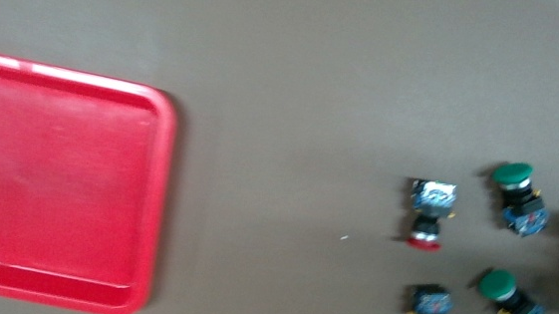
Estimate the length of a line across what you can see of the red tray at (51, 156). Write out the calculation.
Physical size ~ 26.3 cm
Edges: (16, 297), (59, 68)
Size in the image = sqrt((59 - 16)**2 + (297 - 68)**2) = 233 px
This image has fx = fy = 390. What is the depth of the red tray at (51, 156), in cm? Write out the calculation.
Distance = focal length * physical size / size in the image = 390 * 26.3 / 233 = 44.0 cm
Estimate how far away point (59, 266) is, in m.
0.462
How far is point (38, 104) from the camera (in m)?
0.423
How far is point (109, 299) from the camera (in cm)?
45.2
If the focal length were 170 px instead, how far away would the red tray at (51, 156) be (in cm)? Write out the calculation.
Distance = focal length * physical size / size in the image = 170 * 26.3 / 233 = 19.2 cm
